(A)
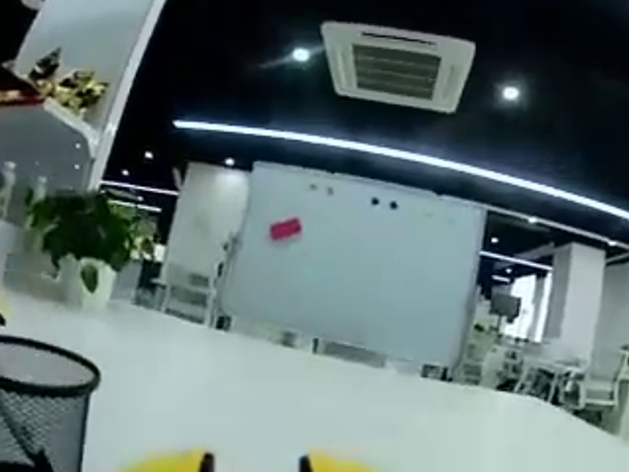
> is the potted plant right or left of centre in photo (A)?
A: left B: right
A
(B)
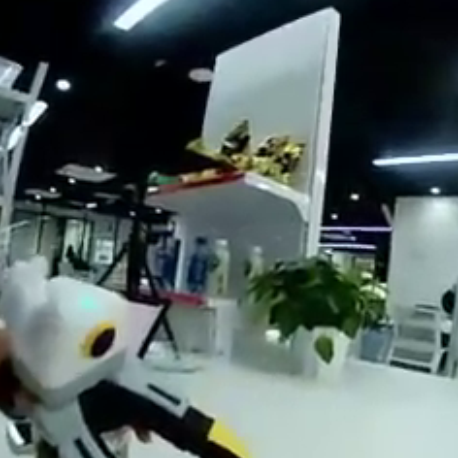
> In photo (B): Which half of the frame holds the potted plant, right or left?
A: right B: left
A
